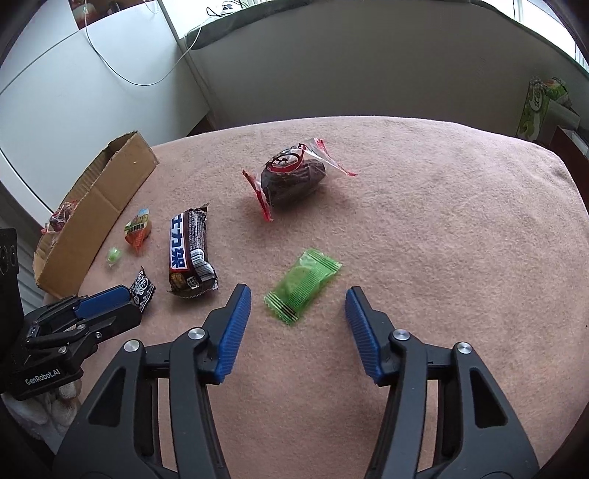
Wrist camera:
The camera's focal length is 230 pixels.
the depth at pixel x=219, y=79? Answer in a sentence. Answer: The z-distance from the camera to pixel x=219, y=79 is 60.3 cm.
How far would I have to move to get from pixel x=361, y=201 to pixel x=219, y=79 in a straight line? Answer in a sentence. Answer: Taking depth into account, pixel x=361, y=201 and pixel x=219, y=79 are 72.8 cm apart.
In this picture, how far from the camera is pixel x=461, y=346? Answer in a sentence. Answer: Judging by eye, pixel x=461, y=346 is 6.2 cm from the camera.
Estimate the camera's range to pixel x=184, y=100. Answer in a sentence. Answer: The distance from the camera to pixel x=184, y=100 is 59.5 cm.
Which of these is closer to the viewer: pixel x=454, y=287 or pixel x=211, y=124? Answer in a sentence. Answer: For pixel x=454, y=287 versus pixel x=211, y=124, closer to the camera is pixel x=454, y=287.
